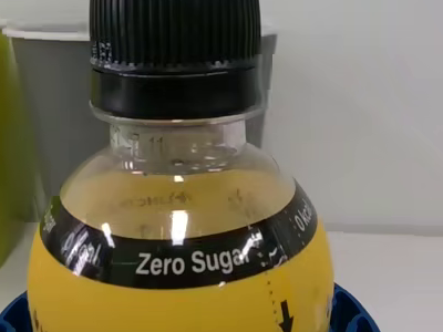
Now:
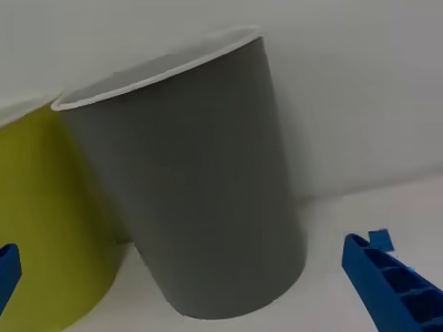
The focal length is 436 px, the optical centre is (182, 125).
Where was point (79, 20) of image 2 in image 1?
out of view
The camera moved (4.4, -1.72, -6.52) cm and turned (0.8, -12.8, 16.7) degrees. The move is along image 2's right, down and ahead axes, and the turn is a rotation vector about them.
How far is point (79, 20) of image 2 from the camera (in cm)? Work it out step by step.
Match in image 1: out of view, so can't triangulate
Estimated depth ≈ 49.7 cm
